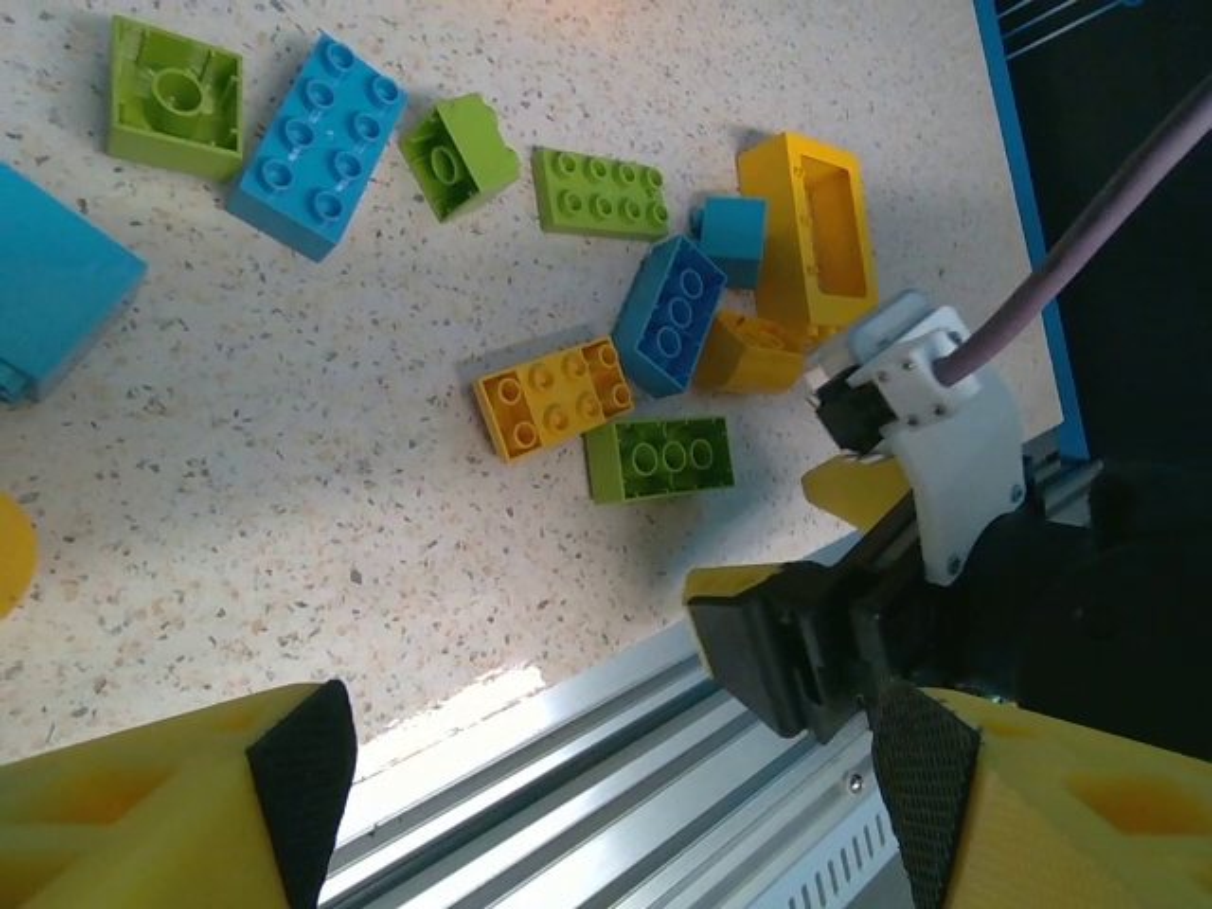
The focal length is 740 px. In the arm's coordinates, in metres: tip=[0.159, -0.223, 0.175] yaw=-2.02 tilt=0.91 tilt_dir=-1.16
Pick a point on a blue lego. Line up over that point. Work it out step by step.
Blue lego: pixel (730, 226)
Going straight down, the gripper lands at: (263, 639)
Error right in the image ≈ 0.185 m
Error up in the image ≈ 0.181 m
Image right, in the arm's axes = (cos(yaw), sin(yaw)) = (cos(-2.02), sin(-2.02)) = (-0.434, -0.901)
Image up, in the arm's axes = (-sin(yaw), cos(yaw)) = (0.901, -0.434)
Move = error right × image right + error up × image up = 0.185 × (-0.434, -0.901) + 0.181 × (0.901, -0.434) = (0.083, -0.245) m
Goal = tip + move = (0.159, -0.223) + (0.083, -0.245) = (0.242, -0.468) m
Length of the move = √(0.083² + (-0.245)²) = 0.259 m
Lined up to begin with (within 0.02 m)? 0.259 ≥ 0.02, so no
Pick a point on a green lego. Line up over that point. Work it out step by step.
Green lego: pixel (175, 86)
Going straight down, the gripper lands at: (263, 639)
Error right in the image ≈ -0.041 m
Error up in the image ≈ 0.154 m
Image right, in the arm's axes = (cos(yaw), sin(yaw)) = (cos(-2.02), sin(-2.02)) = (-0.434, -0.901)
Image up, in the arm's axes = (-sin(yaw), cos(yaw)) = (0.901, -0.434)
Move = error right × image right + error up × image up = -0.041 × (-0.434, -0.901) + 0.154 × (0.901, -0.434) = (0.157, -0.030) m
Goal = tip + move = (0.159, -0.223) + (0.157, -0.030) = (0.316, -0.253) m
Length of the move = √(0.157² + (-0.030)²) = 0.160 m
Lined up to begin with (within 0.02 m)? 0.160 ≥ 0.02, so no
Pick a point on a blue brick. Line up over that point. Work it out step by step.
Blue brick: pixel (305, 180)
Going straight down, the gripper lands at: (263, 639)
Error right in the image ≈ -0.004 m
Error up in the image ≈ 0.138 m
Image right, in the arm's axes = (cos(yaw), sin(yaw)) = (cos(-2.02), sin(-2.02)) = (-0.434, -0.901)
Image up, in the arm's axes = (-sin(yaw), cos(yaw)) = (0.901, -0.434)
Move = error right × image right + error up × image up = -0.004 × (-0.434, -0.901) + 0.138 × (0.901, -0.434) = (0.126, -0.056) m
Goal = tip + move = (0.159, -0.223) + (0.126, -0.056) = (0.285, -0.279) m
Length of the move = √(0.126² + (-0.056)²) = 0.138 m
Lined up to begin with (within 0.02 m)? 0.138 ≥ 0.02, so no
